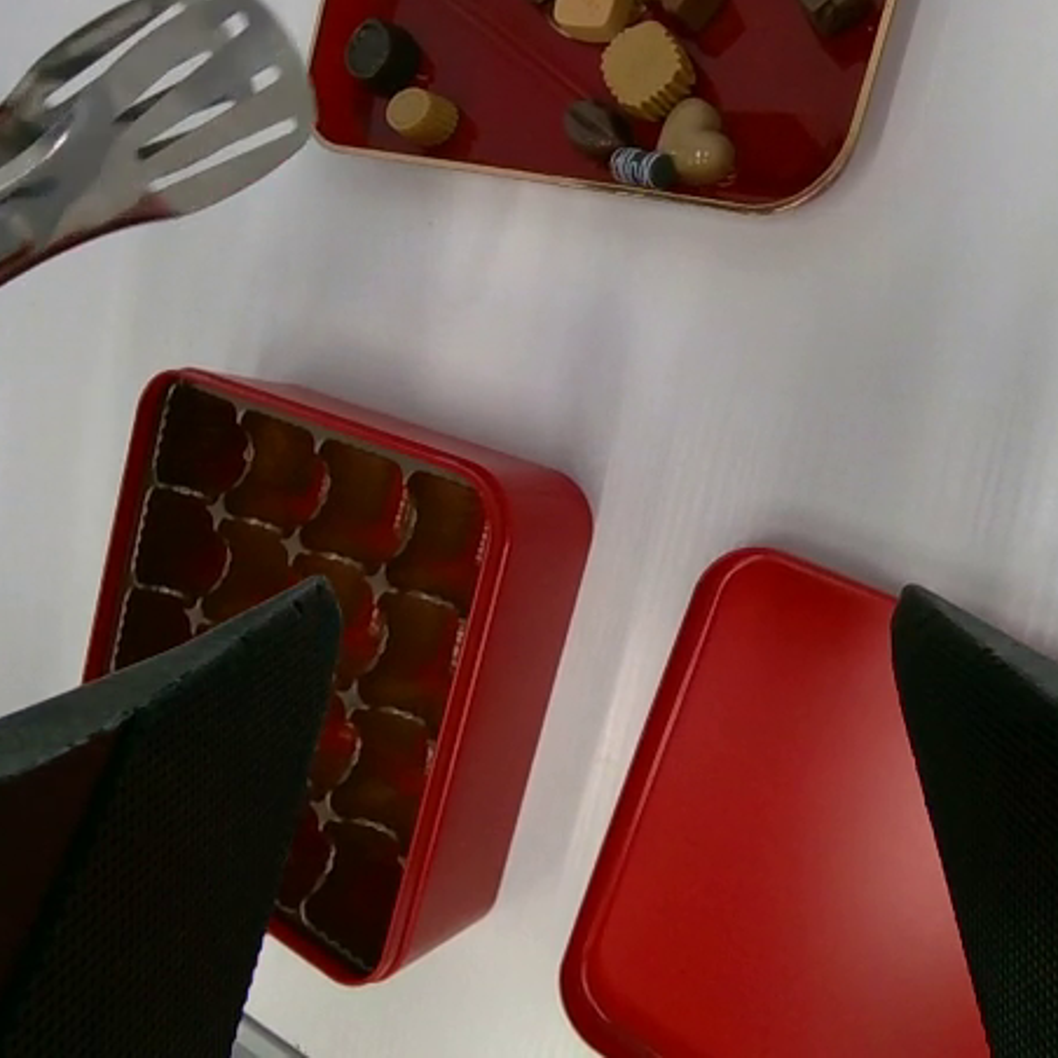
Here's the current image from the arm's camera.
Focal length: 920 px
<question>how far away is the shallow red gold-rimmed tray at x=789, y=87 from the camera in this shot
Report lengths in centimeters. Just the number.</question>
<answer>30.1</answer>
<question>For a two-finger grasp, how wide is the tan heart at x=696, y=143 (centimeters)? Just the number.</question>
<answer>1.8</answer>
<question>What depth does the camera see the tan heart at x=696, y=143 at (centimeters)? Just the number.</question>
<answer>30.4</answer>
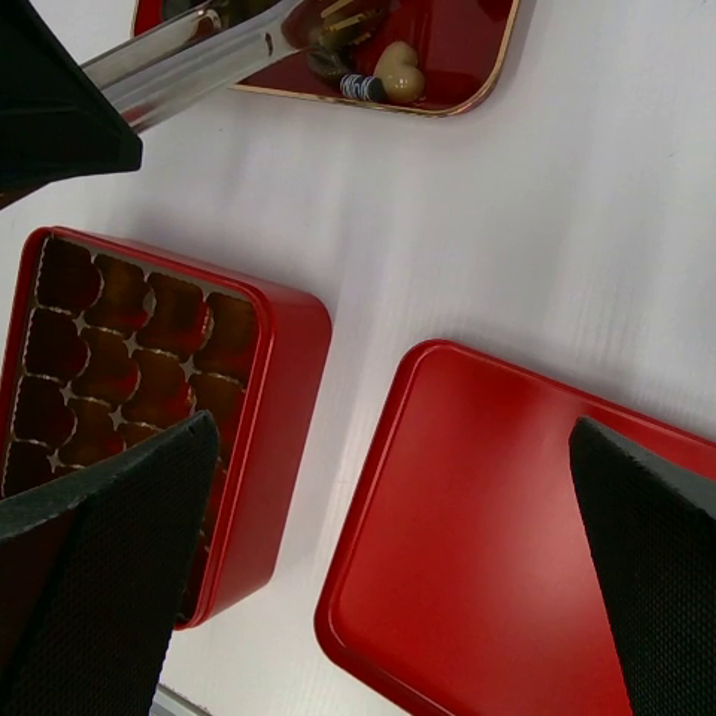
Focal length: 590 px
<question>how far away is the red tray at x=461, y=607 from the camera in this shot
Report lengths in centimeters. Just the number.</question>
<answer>29.4</answer>
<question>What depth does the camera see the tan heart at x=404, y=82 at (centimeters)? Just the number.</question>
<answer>28.9</answer>
